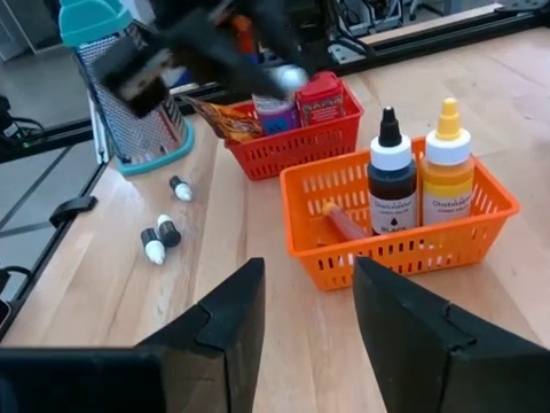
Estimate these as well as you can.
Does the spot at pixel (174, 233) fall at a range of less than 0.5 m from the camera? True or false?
true
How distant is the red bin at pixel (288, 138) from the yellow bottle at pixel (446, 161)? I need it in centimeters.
About 19.2 cm, straight-line.
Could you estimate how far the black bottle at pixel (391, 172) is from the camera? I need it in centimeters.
Depth: 25.4 cm.
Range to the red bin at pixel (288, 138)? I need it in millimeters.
Its depth is about 400 mm.
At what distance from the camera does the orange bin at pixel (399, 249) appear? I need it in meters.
0.254 m or so.
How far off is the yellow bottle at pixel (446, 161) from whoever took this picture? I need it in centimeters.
I'd say 24.1 cm.
